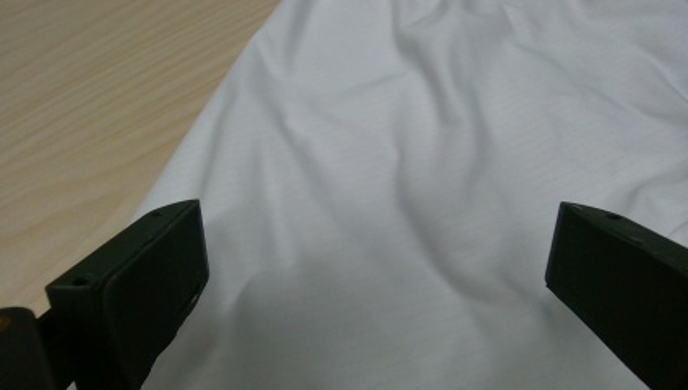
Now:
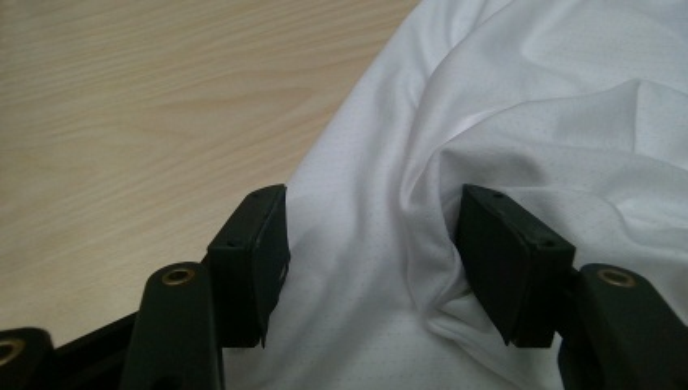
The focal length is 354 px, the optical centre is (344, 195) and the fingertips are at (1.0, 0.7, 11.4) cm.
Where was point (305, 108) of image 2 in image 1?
[116, 220]
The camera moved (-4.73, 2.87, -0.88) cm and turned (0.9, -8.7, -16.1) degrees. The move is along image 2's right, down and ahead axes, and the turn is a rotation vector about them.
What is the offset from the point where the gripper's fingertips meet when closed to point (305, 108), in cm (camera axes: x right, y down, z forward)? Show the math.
In image 1: (116, 220)
Lens distortion: small
With the camera's turn undone = (116, 220) rotated by (-0.9, 8.7, 16.1) degrees = (186, 171)
Parallax in x = 186 - 305 = -119 px
Pixels from centre = 186 - 344 = -158 px
Depth = (focal length * move right - pixels from centre * move ahead) / parallax = (354 * (-4.73) - (-158) * (-0.88)) / (-119) = (-1674.42 - 139.04) / (-119) = -1813.46 / (-119) = 15.2 cm
Right of the camera = (x - centre x) * depth / focal length = (305 - 344) * 15.2 / 354 = -1.7 cm
Down from the camera = (y - centre y) * depth / focal length = (108 - 195) * 15.2 / 354 = -3.7 cm
From the fingertips = (right, down, depth) - fingertips = (-1.7, -3.7, 15.2) - (1.0, 0.7, 11.4) = (-2.7, -4.4, 3.8) cm
Is that point where the fingertips would close? no
